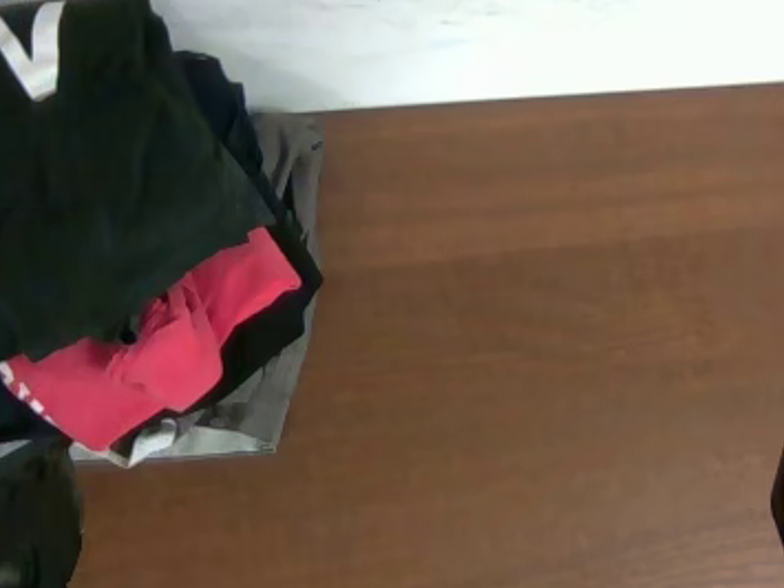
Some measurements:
The TCP must translate sideways to align with the grey folded garment at pixel x=279, y=416, by 4.2in left.
The red T-shirt at pixel x=168, y=350 sits 13.2in from the gripper's fingertips.
The forward offset of the grey folded garment at pixel x=279, y=416 from the gripper's fingertips along the tool axis is 12.4in.
